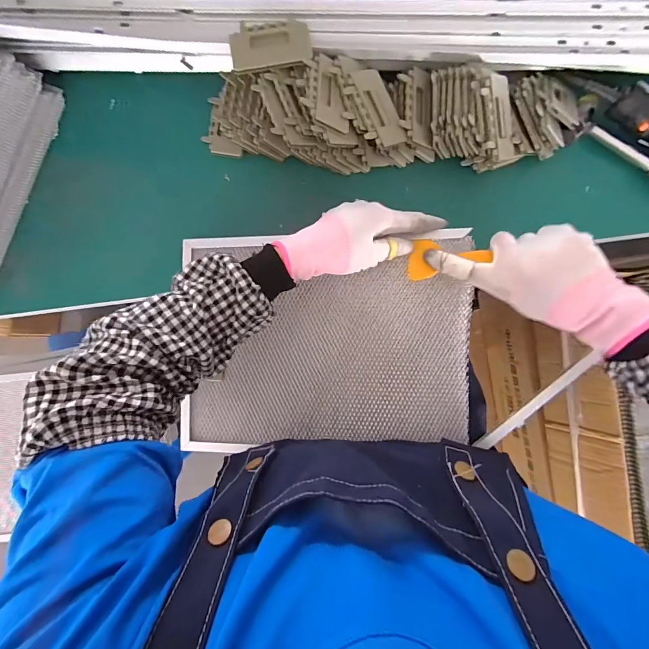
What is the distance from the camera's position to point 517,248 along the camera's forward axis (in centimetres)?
33.9

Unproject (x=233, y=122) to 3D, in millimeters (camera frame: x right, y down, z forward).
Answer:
(-108, -240, 425)

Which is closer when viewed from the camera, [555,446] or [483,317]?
[555,446]

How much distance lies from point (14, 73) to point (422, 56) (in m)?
0.455

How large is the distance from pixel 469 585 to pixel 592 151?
478 millimetres

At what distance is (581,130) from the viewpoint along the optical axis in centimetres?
40.9

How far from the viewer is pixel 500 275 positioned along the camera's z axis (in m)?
0.346

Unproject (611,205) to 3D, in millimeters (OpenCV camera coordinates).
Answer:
(352, -146, 439)

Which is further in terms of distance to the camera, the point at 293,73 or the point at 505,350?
the point at 505,350

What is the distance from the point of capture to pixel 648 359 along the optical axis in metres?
0.297

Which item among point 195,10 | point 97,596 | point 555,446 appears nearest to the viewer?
point 97,596

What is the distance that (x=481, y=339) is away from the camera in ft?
2.856

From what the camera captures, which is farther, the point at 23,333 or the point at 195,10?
the point at 23,333

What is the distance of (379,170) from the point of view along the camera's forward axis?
456 millimetres

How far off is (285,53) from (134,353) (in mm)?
340

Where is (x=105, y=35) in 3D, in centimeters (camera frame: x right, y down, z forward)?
(-24.0, -31.6, 39.2)

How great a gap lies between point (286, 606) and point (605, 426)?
56.7cm

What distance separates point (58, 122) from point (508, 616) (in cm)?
66.5

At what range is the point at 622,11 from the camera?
366 millimetres

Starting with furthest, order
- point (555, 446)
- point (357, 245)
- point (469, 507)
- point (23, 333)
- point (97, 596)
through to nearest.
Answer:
point (23, 333) → point (555, 446) → point (357, 245) → point (469, 507) → point (97, 596)

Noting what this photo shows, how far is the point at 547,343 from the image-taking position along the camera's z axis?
24.17 inches

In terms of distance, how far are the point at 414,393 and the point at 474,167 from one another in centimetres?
28.3

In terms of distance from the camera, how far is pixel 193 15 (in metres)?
0.396
